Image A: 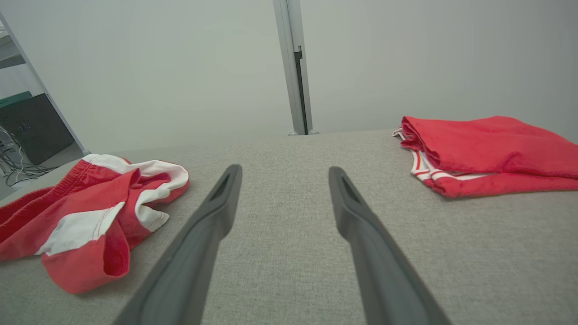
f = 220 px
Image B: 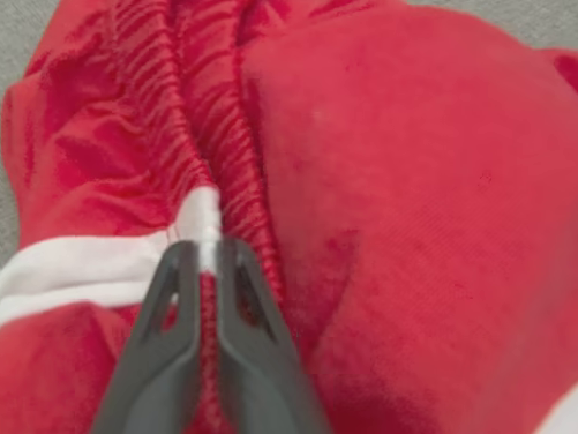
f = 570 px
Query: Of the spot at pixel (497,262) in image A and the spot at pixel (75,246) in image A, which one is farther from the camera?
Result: The more distant is the spot at pixel (75,246) in image A.
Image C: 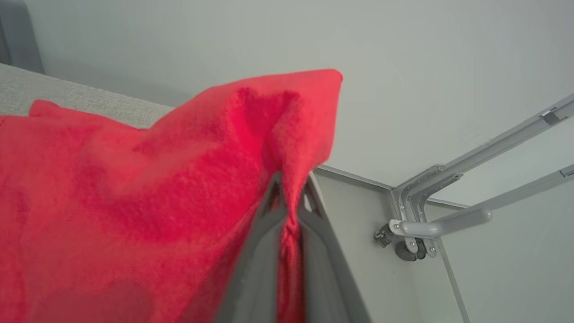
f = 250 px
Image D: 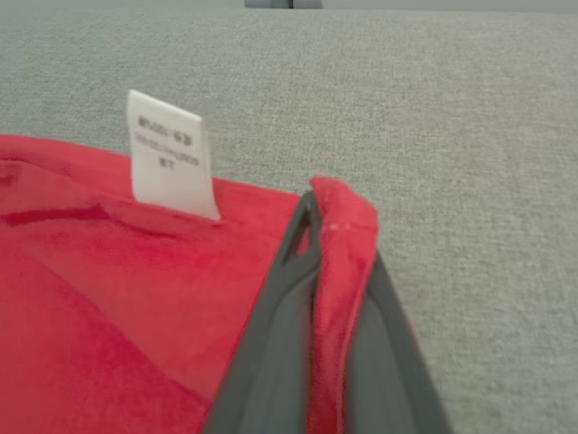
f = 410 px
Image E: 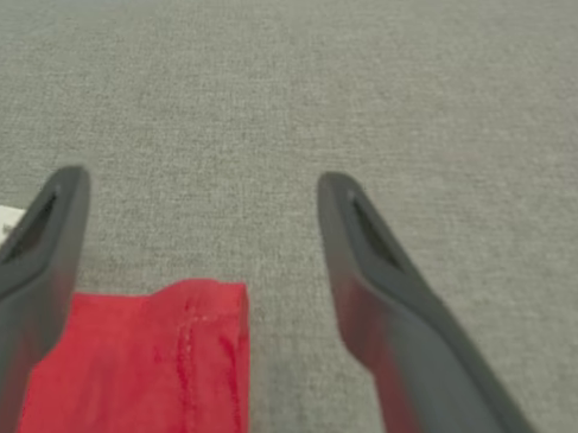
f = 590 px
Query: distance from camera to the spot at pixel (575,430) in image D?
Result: It's 108 mm away.
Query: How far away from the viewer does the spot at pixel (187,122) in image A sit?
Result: That's 806 mm.
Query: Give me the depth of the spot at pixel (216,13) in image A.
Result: Depth: 601 mm.
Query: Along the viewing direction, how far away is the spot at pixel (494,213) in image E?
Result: The camera is 204 mm from the spot at pixel (494,213) in image E.
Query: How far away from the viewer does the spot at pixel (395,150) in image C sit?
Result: Roughly 680 mm.
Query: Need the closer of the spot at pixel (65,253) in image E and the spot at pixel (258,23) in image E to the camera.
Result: Going with the spot at pixel (65,253) in image E.
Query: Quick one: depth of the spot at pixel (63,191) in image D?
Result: It's roughly 163 mm from the lens.
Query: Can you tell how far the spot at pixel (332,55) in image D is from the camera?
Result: Roughly 227 mm from the viewpoint.
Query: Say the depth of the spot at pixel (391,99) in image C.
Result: That's 528 mm.
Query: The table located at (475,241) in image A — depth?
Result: About 188 mm from the camera.
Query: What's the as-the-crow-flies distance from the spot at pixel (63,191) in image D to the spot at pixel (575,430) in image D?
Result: approx 189 mm
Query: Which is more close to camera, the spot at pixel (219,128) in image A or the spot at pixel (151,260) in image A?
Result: The spot at pixel (151,260) in image A is nearer.
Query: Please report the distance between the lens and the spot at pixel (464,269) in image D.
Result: The camera is 138 mm from the spot at pixel (464,269) in image D.
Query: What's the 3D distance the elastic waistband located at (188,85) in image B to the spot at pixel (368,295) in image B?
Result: 60 mm or so.
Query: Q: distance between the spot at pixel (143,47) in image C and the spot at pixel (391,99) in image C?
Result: Straight line: 477 mm.
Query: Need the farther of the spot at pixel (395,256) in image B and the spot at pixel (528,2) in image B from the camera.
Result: It would be the spot at pixel (528,2) in image B.
